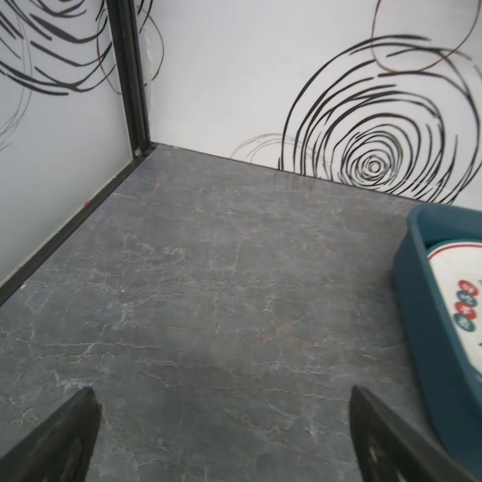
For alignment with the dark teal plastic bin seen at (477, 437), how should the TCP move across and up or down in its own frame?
Move the gripper 15.5cm right and 8.2cm down.
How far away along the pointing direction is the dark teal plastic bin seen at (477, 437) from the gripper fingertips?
Approximately 3.4cm.
